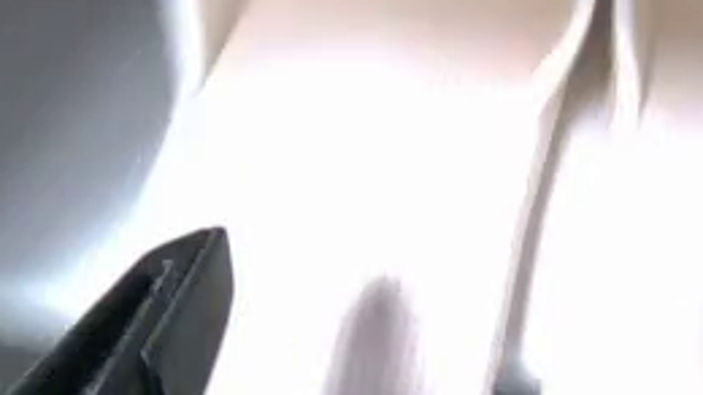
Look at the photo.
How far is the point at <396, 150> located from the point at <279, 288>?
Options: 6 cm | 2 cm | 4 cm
4 cm
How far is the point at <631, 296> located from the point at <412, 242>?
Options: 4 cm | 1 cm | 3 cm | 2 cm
4 cm
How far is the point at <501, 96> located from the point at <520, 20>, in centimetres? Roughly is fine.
2 cm.
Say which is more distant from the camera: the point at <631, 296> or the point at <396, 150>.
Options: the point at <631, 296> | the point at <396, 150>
the point at <396, 150>
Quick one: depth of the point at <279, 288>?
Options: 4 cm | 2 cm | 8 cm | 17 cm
17 cm
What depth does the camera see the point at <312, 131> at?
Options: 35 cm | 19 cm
19 cm
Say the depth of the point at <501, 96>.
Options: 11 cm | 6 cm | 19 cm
19 cm
